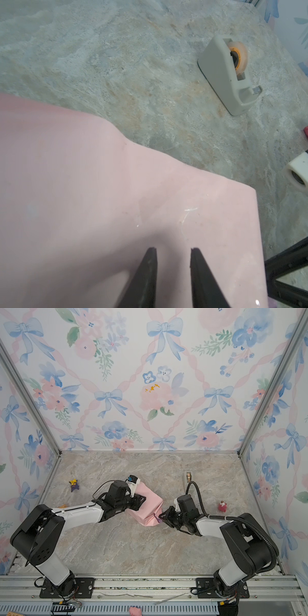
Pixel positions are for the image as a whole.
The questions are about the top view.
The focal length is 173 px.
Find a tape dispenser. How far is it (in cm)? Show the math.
Pixel: (229, 77)
Edge pixels: (211, 40), (253, 105)
Apparent size = √((253 − 211)² + (105 − 40)²) = 77 px
Real size ≈ 12.0 cm
Depth = focal length × real size ÷ apparent size = 173 × 12.0 ÷ 77 = 27.0 cm
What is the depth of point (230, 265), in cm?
11.4
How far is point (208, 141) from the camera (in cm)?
25.2
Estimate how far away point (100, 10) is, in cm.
26.7
